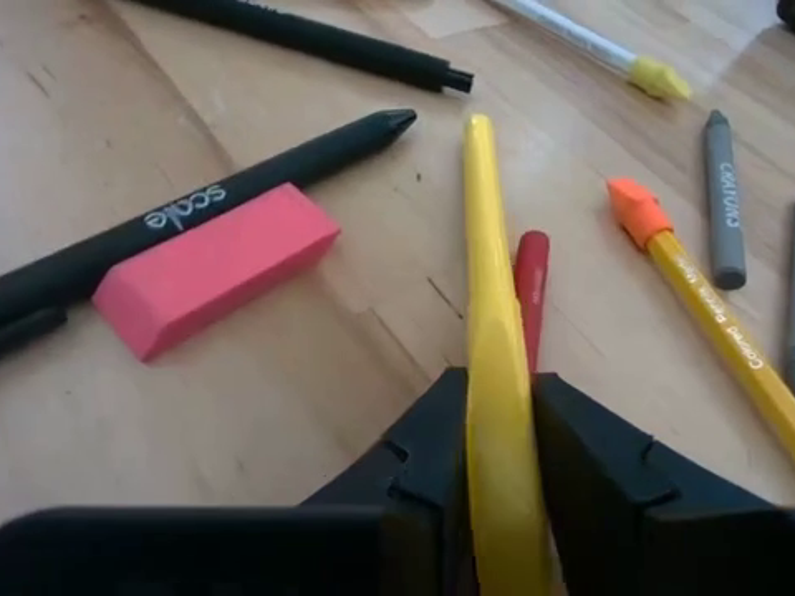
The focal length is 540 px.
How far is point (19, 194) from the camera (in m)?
0.11
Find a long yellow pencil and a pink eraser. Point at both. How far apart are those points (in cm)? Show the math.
Long yellow pencil: pixel (484, 249), depth ≈ 11.6 cm
Pink eraser: pixel (214, 265), depth ≈ 10.5 cm
Offset in the image plane ≈ 5.3 cm
Depth offset = 11.6 − 10.5 = 1.1 cm
Total distance = √(offset in the image plane² + depth offset²) = √(5.3² + 1.1²) = 5.4 cm
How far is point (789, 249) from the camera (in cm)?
15.3
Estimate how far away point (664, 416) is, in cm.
11.3
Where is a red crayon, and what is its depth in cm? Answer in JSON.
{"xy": [532, 282], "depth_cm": 12.2}
